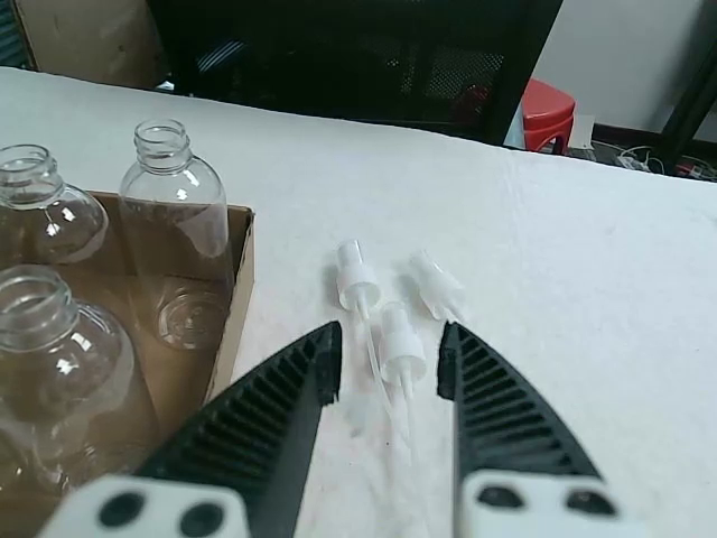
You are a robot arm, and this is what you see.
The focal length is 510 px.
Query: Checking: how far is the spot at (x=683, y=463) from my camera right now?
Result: approximately 10.2in
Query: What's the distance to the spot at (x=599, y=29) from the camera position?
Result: approximately 65.8in
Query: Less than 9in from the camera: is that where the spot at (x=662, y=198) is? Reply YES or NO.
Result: NO
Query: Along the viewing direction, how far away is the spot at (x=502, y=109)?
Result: approximately 24.5in
